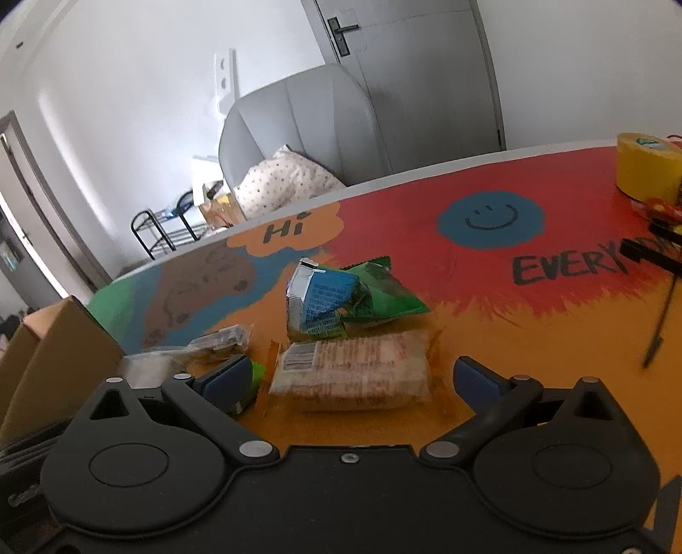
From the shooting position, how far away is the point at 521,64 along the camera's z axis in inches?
39.28

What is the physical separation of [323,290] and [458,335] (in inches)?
3.29

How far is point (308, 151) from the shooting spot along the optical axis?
2.853ft

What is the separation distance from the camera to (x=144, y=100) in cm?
146.5

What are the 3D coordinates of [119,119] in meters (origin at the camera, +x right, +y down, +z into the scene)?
(-1.560, -1.101, 1.528)

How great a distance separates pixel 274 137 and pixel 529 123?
3.771 ft

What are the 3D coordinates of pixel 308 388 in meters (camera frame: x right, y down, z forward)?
(-0.021, 0.055, 0.156)

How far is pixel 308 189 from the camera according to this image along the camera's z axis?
0.83m

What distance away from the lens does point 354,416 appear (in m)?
0.16

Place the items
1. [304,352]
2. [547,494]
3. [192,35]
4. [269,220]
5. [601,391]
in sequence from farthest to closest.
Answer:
1. [192,35]
2. [269,220]
3. [304,352]
4. [601,391]
5. [547,494]

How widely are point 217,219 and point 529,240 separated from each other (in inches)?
68.43

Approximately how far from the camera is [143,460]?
0.04 meters

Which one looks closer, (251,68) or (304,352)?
(304,352)

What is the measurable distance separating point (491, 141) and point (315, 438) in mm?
1911

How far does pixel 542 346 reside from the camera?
15.1 cm

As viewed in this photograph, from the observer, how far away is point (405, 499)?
43 millimetres

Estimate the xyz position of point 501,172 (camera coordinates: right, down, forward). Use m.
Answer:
(0.162, -0.117, 0.302)

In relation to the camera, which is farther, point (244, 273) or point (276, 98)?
point (276, 98)

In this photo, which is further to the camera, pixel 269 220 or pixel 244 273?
pixel 269 220

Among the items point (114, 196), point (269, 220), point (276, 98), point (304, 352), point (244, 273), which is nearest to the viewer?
point (304, 352)

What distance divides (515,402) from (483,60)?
6.085 ft

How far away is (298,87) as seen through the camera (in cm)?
79.0

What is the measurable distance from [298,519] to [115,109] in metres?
2.45
